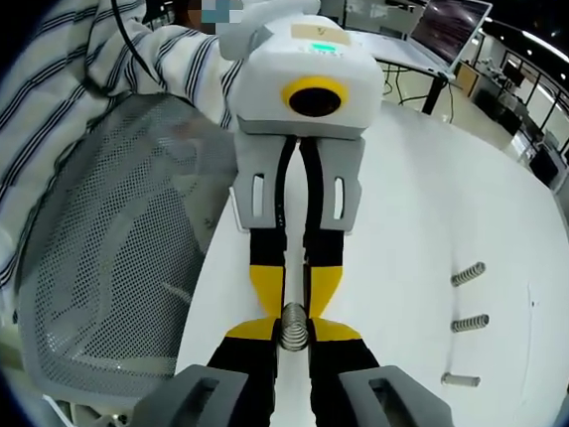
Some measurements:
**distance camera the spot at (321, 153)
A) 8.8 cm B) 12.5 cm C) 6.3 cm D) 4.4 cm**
B

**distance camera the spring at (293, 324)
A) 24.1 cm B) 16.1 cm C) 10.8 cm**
C

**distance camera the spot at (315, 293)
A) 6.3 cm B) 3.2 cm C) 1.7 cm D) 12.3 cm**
D

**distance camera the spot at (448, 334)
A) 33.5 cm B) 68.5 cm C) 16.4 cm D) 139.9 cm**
C

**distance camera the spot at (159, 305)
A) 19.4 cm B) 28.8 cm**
A

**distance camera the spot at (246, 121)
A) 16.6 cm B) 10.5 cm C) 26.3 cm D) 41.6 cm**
B

